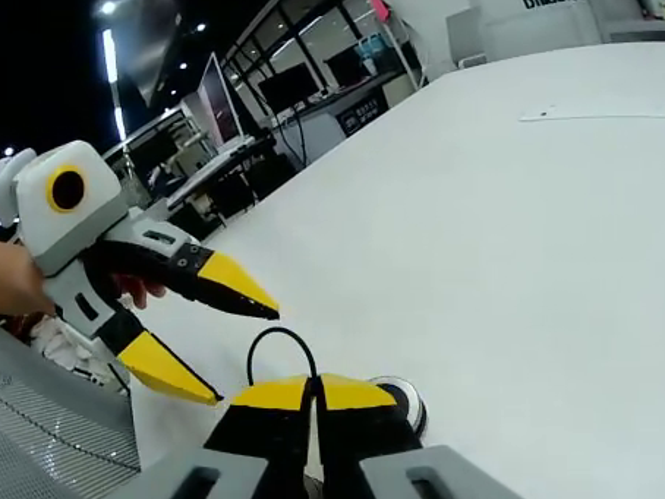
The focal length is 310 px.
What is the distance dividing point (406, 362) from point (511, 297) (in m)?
0.076

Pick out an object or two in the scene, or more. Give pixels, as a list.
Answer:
- wheel (402,400)

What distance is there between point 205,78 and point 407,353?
34.27 inches

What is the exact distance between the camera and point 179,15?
0.409 metres

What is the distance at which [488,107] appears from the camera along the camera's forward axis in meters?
0.462

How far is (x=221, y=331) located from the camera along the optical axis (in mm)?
292

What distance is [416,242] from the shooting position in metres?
0.265

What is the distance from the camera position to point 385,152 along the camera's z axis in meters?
0.506

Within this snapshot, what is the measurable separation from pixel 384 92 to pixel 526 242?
2193mm

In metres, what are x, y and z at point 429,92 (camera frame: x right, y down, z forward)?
(0.283, -0.431, 0.763)

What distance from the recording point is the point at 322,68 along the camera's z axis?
3.529 m

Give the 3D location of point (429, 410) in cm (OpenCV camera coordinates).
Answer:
(5.1, 8.2, 13.8)

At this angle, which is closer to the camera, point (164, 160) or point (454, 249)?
point (454, 249)

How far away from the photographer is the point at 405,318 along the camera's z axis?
0.662 ft

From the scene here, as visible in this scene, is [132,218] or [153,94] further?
[153,94]

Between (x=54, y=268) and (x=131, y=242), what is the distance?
55mm

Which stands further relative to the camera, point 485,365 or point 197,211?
point 197,211

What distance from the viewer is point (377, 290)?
23.9 centimetres
